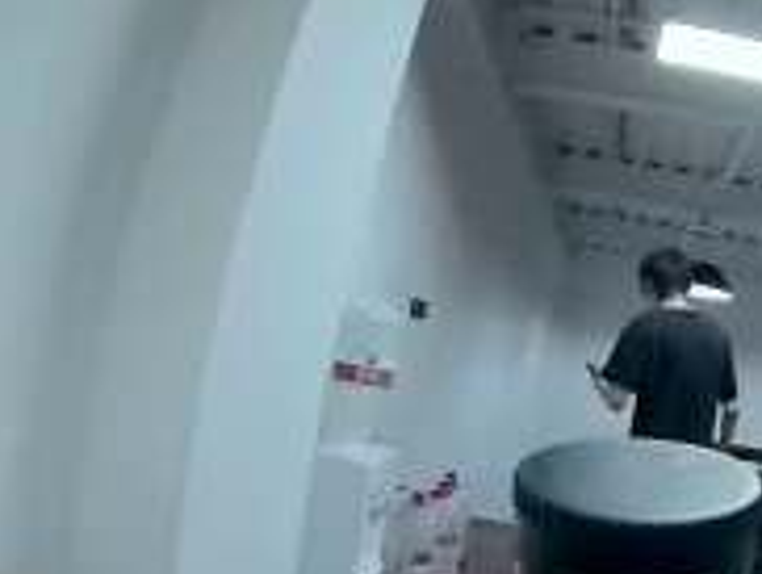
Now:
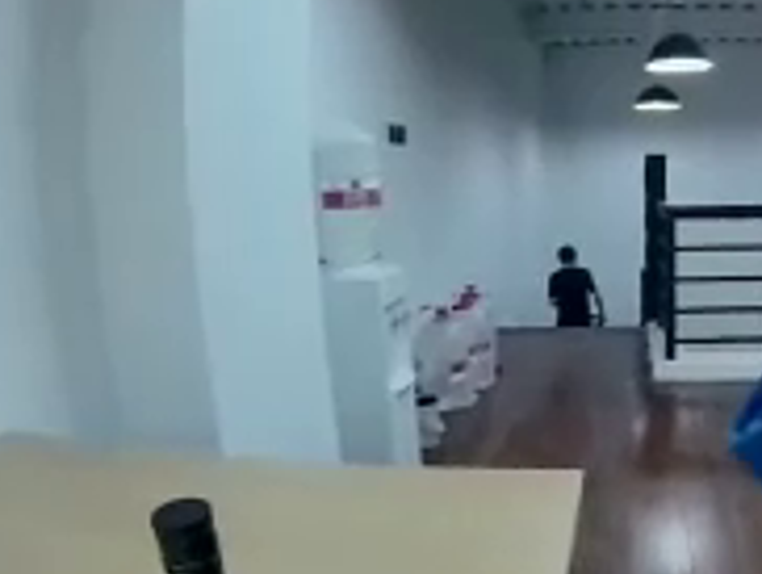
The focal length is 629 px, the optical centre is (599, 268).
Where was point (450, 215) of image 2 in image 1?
[448, 396]
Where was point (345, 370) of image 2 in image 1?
[314, 556]
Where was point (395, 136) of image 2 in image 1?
[417, 310]
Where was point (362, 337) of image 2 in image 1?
[339, 522]
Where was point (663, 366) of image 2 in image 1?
out of view
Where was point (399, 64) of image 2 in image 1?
[437, 242]
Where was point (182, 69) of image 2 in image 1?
[237, 222]
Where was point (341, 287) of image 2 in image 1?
[331, 464]
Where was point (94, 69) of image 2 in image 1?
[146, 191]
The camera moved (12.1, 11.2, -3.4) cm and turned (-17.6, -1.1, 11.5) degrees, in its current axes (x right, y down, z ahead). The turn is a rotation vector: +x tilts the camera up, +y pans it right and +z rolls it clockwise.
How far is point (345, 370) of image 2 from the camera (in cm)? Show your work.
Match in image 1: (314, 556)
Lens distortion: too large to triangulate
Depth by eye ≈ 193.6 cm
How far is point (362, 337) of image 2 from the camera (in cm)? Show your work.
Match in image 1: (339, 522)
Lens distortion: too large to triangulate
Depth by eye ≈ 192.6 cm
